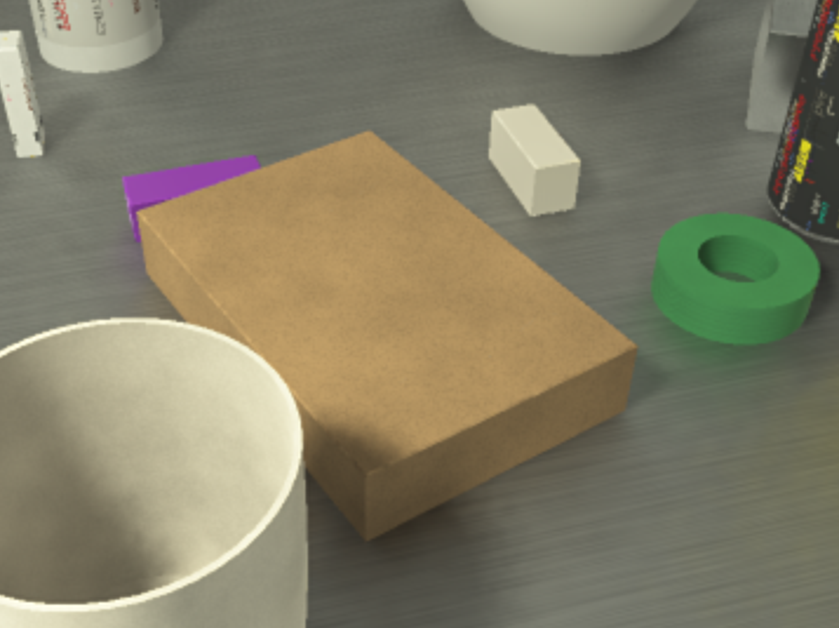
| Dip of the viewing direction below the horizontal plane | 40 degrees |
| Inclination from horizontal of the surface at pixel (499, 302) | 0 degrees |
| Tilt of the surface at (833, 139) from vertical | 0 degrees |
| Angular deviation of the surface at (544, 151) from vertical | 89 degrees |
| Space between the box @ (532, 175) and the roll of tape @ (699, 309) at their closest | 53 millimetres |
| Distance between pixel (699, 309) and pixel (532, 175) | 102 millimetres |
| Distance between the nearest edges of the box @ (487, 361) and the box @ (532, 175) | 49 millimetres |
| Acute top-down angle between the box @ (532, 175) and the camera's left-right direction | 71 degrees |
